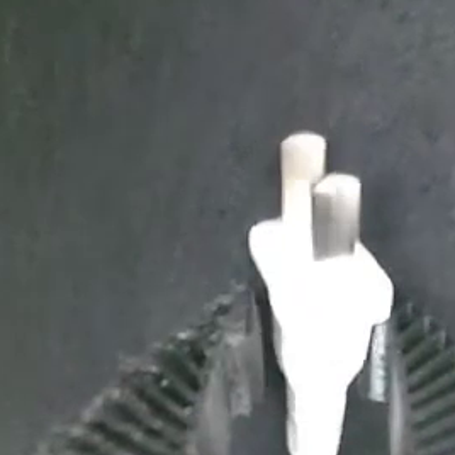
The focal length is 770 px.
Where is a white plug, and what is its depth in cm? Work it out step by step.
Pixel: (330, 292)
Edges: (272, 310), (392, 286)
Apparent size = sqrt((392 - 272)^2 + (310 - 286)^2) = 122 px
True size ≈ 1.8 cm
Depth = focal length * true size / apparent size = 770 * 1.8 / 122 = 11.4 cm
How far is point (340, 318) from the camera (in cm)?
10.9
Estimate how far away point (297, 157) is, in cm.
11.1
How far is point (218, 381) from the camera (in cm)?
10.6
